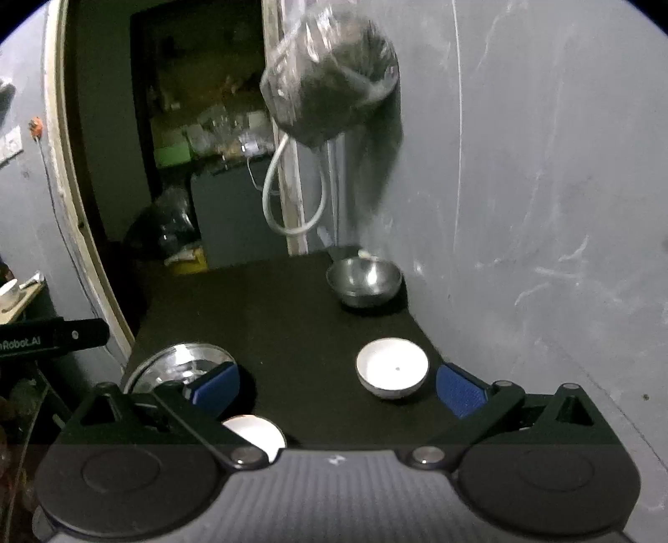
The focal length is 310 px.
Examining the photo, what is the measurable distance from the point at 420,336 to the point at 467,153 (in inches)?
10.46

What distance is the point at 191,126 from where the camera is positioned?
1.637 meters

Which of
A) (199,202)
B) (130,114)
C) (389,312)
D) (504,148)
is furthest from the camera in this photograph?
(130,114)

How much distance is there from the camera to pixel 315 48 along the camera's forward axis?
1.048 feet

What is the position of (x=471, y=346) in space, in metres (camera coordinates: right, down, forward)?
(0.154, 0.066, 0.336)

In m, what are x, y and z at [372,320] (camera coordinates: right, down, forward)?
(0.051, 0.048, 0.483)

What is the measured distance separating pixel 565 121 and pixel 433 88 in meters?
0.187

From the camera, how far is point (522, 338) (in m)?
0.247

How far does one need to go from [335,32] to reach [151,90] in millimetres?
1860

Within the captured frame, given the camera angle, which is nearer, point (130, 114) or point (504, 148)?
point (504, 148)

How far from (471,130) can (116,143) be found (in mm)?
1994

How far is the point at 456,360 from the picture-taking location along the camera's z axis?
1.218ft

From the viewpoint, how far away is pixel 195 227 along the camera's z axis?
5.487 ft

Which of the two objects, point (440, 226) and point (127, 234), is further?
point (127, 234)

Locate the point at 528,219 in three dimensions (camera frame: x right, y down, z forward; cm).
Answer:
(15.4, -5.7, 21.6)

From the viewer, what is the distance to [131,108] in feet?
4.554

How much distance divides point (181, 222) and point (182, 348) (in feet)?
4.906

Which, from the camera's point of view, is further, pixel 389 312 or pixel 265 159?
pixel 265 159

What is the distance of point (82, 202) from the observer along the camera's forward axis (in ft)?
2.369

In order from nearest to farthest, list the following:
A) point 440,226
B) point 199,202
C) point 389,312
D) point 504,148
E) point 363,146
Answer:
point 504,148 < point 440,226 < point 389,312 < point 363,146 < point 199,202

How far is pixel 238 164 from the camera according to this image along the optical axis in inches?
44.59

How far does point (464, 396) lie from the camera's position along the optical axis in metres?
0.103

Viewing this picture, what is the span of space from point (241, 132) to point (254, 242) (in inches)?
38.58
